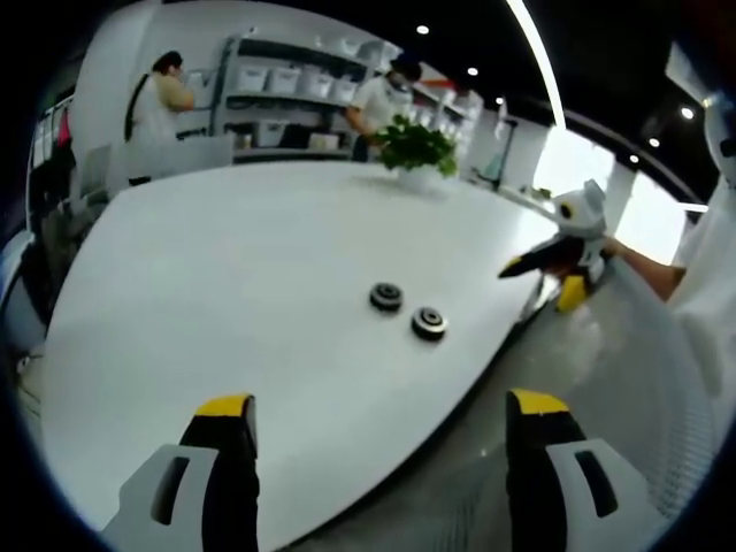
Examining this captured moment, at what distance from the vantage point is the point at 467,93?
3.15m

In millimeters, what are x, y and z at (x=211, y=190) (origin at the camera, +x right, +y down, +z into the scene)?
(-494, -276, 576)

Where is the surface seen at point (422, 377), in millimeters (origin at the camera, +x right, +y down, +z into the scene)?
(47, 96, 229)

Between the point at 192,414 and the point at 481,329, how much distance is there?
1.128 ft

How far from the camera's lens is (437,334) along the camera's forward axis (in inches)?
10.44

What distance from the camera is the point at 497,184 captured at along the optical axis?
1.87 m

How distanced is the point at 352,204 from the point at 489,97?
212.46 inches

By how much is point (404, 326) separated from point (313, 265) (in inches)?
6.40

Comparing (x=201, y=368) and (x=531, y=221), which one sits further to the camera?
(x=531, y=221)

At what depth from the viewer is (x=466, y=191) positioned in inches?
52.12

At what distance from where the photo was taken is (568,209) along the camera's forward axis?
9.44 inches

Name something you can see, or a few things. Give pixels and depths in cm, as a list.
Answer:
- potted plant (416, 148): 80.3 cm

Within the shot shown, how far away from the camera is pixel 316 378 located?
8.09 inches

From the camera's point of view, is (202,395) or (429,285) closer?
(202,395)

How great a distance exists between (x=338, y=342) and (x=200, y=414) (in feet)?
0.58

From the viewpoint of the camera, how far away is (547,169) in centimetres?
364.2

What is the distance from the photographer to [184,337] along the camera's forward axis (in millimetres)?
196

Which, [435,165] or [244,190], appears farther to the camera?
[435,165]
